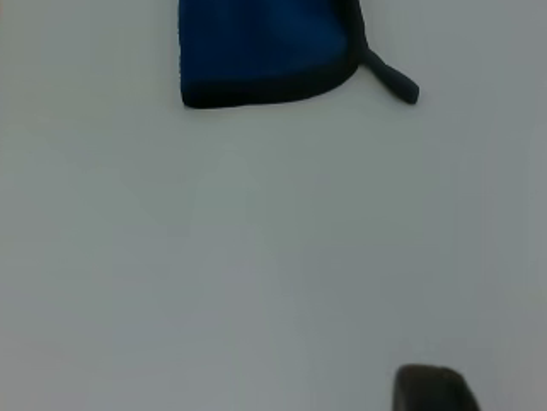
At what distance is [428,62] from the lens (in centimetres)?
58.5

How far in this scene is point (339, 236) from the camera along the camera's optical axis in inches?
20.99

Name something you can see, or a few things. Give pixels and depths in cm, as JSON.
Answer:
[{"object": "rag", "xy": [264, 12], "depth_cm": 59.2}]

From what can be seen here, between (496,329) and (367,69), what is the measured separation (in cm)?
16.4

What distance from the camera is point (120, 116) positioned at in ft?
1.870

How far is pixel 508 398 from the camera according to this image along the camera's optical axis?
1.616 feet

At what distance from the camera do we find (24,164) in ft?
1.824

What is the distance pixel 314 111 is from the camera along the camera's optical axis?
0.570m

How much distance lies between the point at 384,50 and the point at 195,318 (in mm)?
192

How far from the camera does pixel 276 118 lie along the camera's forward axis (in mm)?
568

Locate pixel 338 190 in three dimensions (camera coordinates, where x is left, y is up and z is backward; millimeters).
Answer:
(-34, 8, -546)

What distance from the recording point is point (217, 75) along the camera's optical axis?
569mm

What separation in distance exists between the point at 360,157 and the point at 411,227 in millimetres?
48

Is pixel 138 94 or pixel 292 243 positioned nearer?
pixel 292 243

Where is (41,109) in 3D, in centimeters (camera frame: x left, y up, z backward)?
(13.0, 5.3, -57.3)

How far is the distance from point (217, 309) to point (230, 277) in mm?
19
